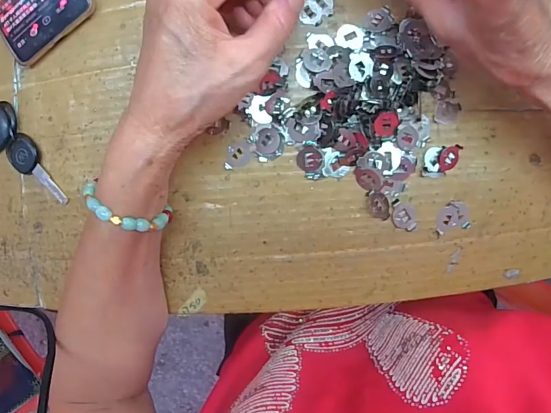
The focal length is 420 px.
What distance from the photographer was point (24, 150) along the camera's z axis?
0.27 metres

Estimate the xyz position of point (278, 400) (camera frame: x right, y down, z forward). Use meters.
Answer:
(0.002, 0.124, 0.246)

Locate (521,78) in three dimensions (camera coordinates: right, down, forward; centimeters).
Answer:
(13.0, -6.5, 18.3)

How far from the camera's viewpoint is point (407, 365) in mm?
237

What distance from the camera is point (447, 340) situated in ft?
0.76

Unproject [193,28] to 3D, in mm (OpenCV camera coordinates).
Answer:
(-39, -84, 181)

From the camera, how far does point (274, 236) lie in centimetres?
28.1

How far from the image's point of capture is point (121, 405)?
10.65 inches

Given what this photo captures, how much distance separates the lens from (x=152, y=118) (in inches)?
7.64

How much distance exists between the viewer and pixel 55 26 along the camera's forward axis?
0.25 meters

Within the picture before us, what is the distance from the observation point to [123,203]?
21.0cm

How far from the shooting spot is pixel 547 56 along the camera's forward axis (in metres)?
0.17
